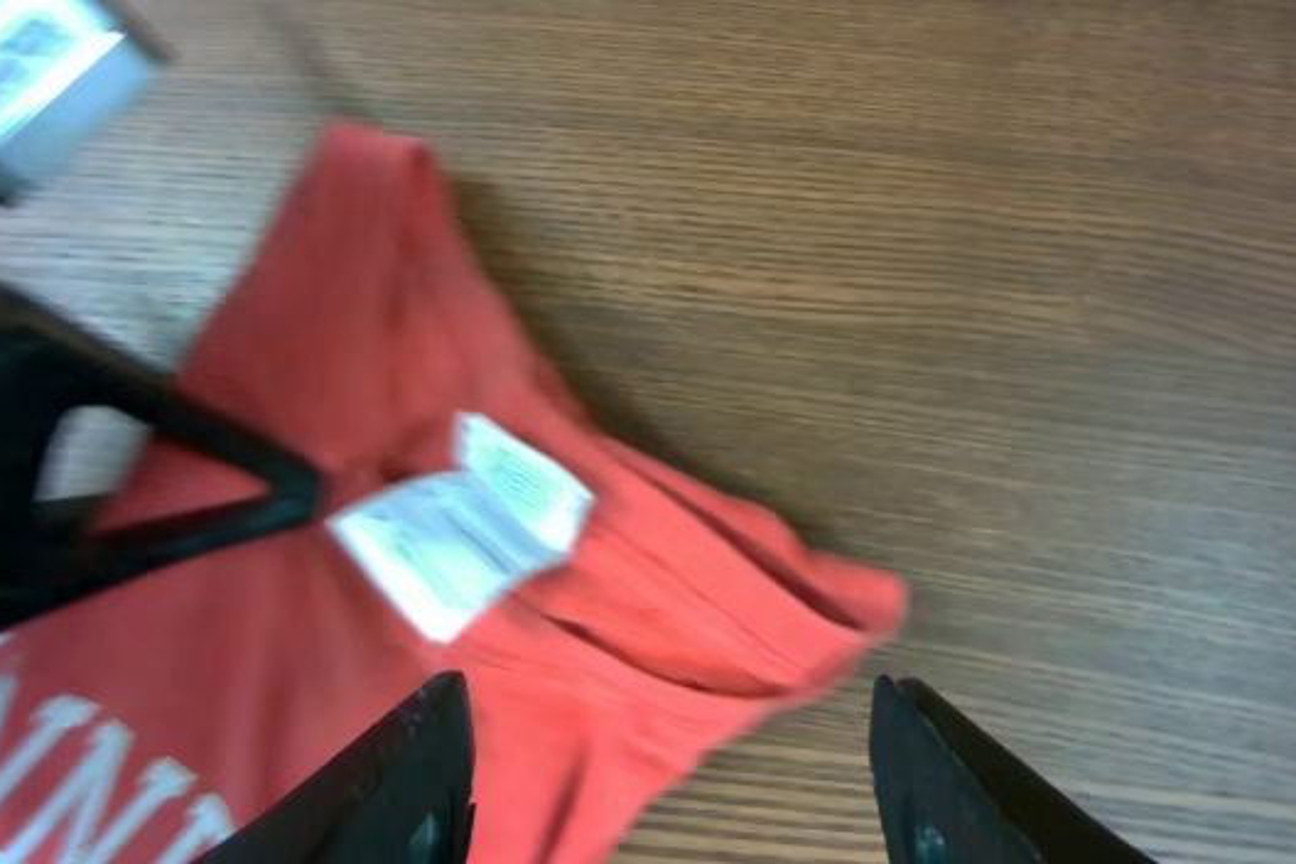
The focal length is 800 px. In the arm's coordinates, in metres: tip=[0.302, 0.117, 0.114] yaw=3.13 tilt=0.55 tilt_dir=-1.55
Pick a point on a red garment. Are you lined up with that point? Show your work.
Red garment: at (192, 683)
Spot straight below the gripper: (699, 604)
Gap right in the image ≈ -0.138 m
Gap up in the image ≈ -0.022 m
Image right, in the arm's axes = (cos(yaw), sin(yaw)) = (cos(3.13), sin(3.13)) = (-1.000, 0.012)
Image up, in the arm's axes = (-sin(yaw), cos(yaw)) = (-0.012, -1.000)
Move = gap right · image right + gap up · image up = -0.138 · (-1.000, 0.012) + (-0.022) · (-0.012, -1.000) = (0.138, 0.020) m
Target = tip + move = (0.302, 0.117) + (0.138, 0.020) = (0.440, 0.137) m
Distance to move = √(0.138² + 0.020²) = 0.139 m
Lined up (within 0.02 m)? 0.139 ≥ 0.02, so no
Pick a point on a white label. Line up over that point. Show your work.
White label: at (470, 528)
Spot straight below the gripper: (699, 604)
Gap right in the image ≈ -0.062 m
Gap up in the image ≈ 0.020 m
Image right, in the arm's axes = (cos(yaw), sin(yaw)) = (cos(3.13), sin(3.13)) = (-1.000, 0.012)
Image up, in the arm's axes = (-sin(yaw), cos(yaw)) = (-0.012, -1.000)
Move = gap right · image right + gap up · image up = -0.062 · (-1.000, 0.012) + 0.020 · (-0.012, -1.000) = (0.062, -0.021) m
Target = tip + move = (0.302, 0.117) + (0.062, -0.021) = (0.364, 0.096) m
Distance to move = √(0.062² + (-0.021)²) = 0.065 m
Lined up to begin with (within 0.02 m)? 0.065 ≥ 0.02, so no
